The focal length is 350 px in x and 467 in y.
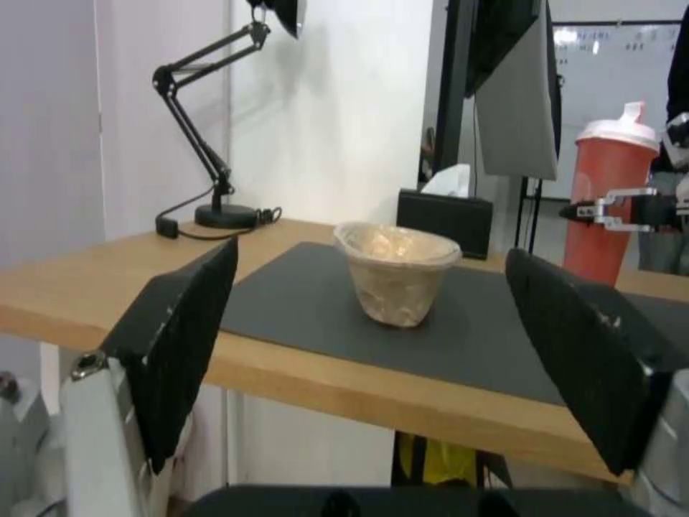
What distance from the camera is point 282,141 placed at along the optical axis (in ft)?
3.176

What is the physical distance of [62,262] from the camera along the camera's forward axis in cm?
50.2

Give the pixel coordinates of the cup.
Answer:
[610,169]

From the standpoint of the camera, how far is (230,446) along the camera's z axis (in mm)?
1112

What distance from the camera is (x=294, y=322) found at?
1.310 ft

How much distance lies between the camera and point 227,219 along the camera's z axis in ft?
2.574

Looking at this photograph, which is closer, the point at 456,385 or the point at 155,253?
the point at 456,385

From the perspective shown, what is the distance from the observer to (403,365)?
33.7 cm

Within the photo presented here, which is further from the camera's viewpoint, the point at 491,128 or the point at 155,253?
the point at 491,128

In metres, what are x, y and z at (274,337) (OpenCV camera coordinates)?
(-0.071, 0.060, 0.363)

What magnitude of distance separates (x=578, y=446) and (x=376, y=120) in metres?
0.754

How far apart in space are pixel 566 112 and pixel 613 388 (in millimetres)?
3057

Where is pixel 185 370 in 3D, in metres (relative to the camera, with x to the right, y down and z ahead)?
(-0.044, 0.023, 0.098)

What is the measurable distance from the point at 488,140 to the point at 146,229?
6.003ft

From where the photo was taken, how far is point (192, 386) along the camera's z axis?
0.338 ft

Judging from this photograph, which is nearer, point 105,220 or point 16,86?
point 16,86

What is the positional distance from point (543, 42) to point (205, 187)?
1.567 metres

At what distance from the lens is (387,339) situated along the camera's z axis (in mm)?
377
